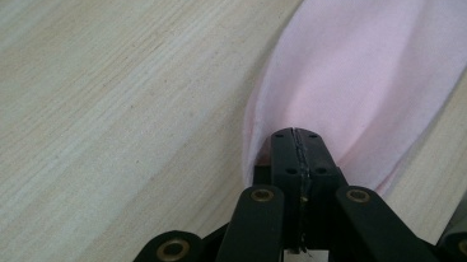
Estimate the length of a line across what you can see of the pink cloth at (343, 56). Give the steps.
Actual size ≈ 7.9 cm
Edge pixels: (291, 22), (433, 115)
Size in the image = √((433 - 291)² + (115 - 22)²) = 170 px
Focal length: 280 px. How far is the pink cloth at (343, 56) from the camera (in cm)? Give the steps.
Distance = focal length · actual size / size in the image = 280 · 7.9 / 170 = 13.0 cm
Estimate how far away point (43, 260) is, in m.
0.099
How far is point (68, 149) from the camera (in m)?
0.108
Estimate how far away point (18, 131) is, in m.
0.108
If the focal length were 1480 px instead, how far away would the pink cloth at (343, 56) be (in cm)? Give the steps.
Distance = focal length · actual size / size in the image = 1480 · 7.9 / 170 = 68.8 cm
